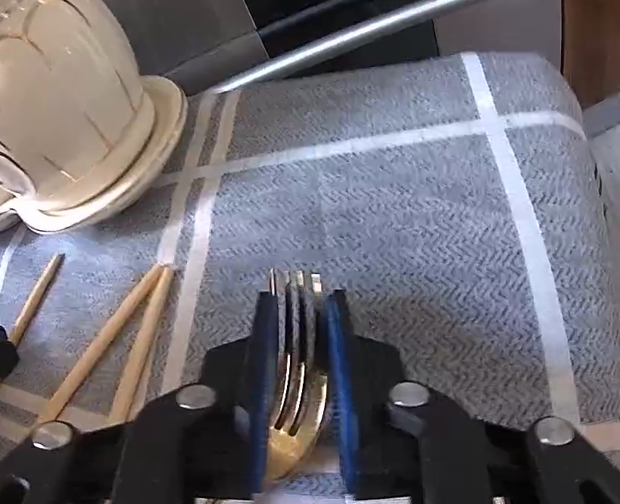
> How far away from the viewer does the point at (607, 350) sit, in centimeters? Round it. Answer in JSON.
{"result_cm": 11}
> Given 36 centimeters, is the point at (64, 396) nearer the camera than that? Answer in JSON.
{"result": true}
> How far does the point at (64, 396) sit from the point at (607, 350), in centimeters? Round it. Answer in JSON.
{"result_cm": 18}
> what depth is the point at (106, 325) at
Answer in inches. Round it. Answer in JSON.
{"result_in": 7}
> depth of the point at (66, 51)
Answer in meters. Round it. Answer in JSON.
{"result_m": 0.14}
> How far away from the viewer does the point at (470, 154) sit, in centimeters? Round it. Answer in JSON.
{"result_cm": 16}
